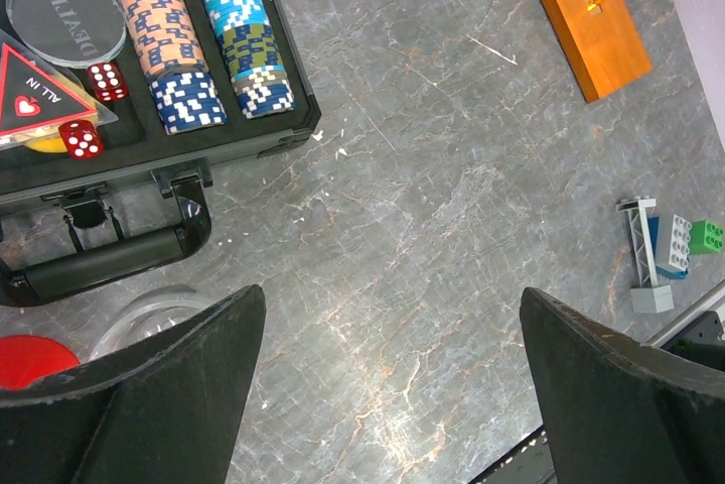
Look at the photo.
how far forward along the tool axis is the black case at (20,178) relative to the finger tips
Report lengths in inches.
4.2 inches

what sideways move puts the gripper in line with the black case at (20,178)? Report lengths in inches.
left by 8.5 inches

